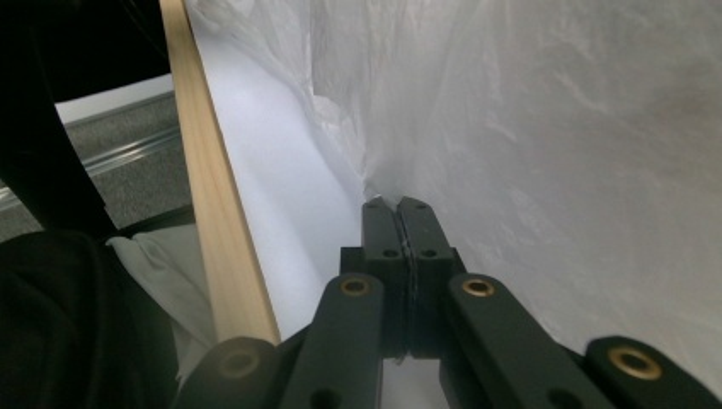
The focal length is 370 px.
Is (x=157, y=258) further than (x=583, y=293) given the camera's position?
Yes

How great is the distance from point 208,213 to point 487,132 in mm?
148

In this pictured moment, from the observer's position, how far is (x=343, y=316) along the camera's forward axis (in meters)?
0.06

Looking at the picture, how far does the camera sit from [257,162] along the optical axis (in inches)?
7.65

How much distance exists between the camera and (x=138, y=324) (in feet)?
0.83

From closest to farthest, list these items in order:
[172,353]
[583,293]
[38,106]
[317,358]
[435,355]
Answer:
[317,358] < [435,355] < [583,293] < [172,353] < [38,106]

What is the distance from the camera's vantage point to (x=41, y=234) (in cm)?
30.0

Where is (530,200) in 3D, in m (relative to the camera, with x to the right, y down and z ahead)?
(0.080, -0.002, 0.174)

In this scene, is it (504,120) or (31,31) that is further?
(31,31)

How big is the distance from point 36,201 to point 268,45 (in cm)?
33.1

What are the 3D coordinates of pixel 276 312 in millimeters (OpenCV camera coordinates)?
(-31, 41, 139)

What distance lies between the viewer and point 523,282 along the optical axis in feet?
0.54

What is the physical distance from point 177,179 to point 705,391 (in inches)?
50.60

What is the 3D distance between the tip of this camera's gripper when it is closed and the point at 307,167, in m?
0.09

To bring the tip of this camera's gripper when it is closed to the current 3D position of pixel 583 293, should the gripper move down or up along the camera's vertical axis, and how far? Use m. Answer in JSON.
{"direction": "down", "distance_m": 0.031}

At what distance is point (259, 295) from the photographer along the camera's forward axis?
0.15 meters

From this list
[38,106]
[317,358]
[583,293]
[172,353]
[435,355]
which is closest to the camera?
[317,358]

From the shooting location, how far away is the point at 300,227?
167 mm

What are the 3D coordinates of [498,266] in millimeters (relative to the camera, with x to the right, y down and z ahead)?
(63, 29, 170)

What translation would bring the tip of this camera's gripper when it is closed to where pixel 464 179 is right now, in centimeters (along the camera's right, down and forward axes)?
(4.2, -1.8, 6.9)

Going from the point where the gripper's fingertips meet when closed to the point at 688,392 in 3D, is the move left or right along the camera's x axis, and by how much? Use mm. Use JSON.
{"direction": "right", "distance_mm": 35}

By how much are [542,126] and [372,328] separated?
159 mm

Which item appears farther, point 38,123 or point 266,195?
point 38,123

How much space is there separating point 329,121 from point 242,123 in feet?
0.18

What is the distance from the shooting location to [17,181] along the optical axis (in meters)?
0.37

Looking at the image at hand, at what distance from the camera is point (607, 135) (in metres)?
0.17

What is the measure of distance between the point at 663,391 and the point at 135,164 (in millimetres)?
1434
